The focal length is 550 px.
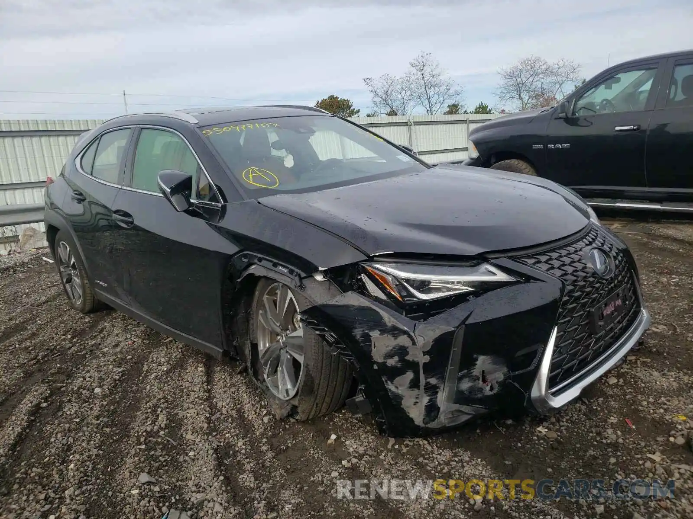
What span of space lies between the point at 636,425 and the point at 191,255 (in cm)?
240

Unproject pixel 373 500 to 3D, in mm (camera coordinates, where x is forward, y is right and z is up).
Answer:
(2229, 110, -978)

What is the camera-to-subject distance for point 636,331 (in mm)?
2748

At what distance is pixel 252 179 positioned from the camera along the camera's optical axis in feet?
10.1

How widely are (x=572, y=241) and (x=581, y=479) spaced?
1034mm

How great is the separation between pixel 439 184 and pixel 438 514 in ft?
5.70

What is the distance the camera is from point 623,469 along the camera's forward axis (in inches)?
88.2

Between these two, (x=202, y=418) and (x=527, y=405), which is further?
(x=202, y=418)

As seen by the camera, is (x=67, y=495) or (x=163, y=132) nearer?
(x=67, y=495)

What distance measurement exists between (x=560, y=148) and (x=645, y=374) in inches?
166

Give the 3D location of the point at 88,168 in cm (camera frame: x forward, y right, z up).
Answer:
(448, -210, 74)

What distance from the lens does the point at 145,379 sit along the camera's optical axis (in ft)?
11.8

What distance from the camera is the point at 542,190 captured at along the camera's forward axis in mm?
3170

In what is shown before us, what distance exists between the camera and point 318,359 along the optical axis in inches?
97.5

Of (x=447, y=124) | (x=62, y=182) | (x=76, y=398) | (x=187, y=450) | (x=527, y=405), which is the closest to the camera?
(x=527, y=405)

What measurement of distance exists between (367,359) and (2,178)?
11.7 metres

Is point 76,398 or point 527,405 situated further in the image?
point 76,398

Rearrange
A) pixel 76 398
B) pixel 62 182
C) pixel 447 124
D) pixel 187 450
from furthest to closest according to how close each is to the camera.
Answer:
pixel 447 124 > pixel 62 182 > pixel 76 398 > pixel 187 450

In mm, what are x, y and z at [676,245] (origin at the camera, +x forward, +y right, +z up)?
(5410, 3250, 143)

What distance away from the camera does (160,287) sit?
3434 mm

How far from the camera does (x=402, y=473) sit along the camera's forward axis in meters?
2.36

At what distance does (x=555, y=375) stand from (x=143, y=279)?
257cm

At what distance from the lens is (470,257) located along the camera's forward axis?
7.35ft
